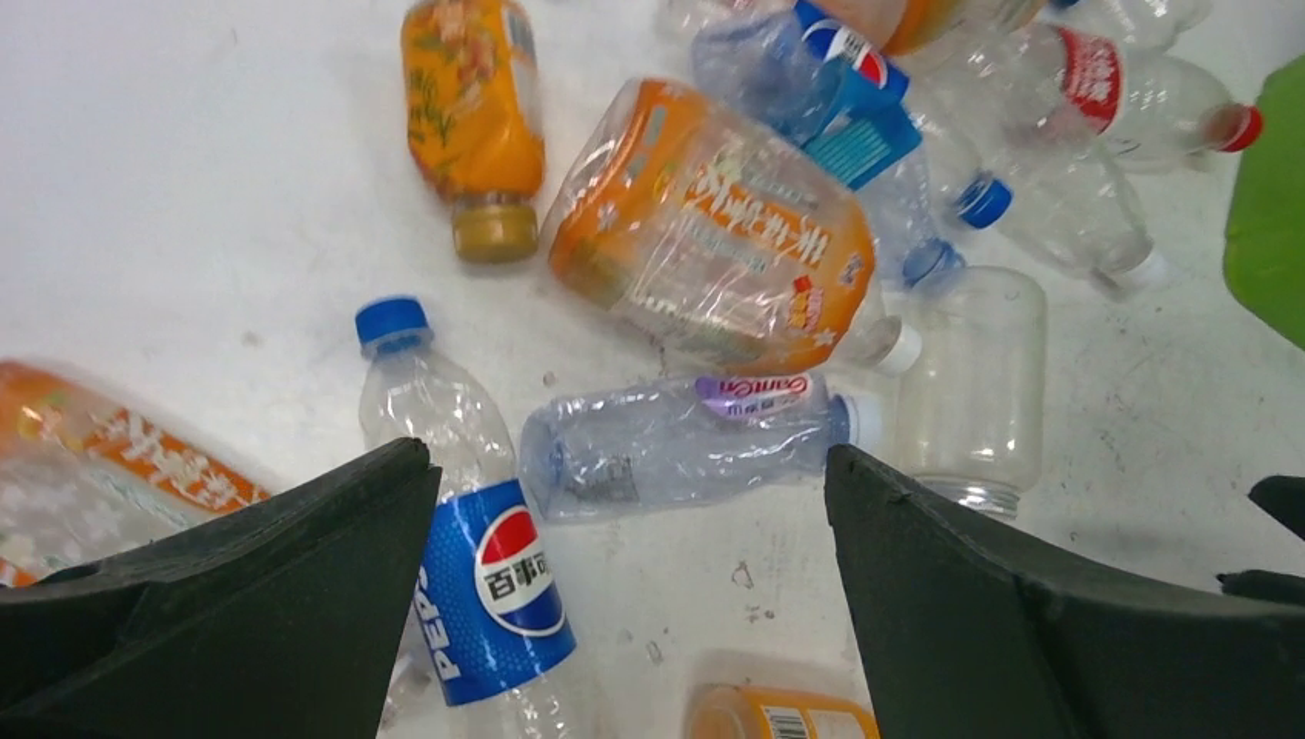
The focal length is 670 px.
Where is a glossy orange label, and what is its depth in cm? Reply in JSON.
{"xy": [708, 231], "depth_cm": 30.7}
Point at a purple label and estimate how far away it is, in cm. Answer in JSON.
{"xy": [754, 396], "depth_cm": 33.6}
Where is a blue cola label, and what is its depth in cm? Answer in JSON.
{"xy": [477, 570], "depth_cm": 26.0}
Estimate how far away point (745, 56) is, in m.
0.320
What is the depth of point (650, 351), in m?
0.355
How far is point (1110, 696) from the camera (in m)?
0.057
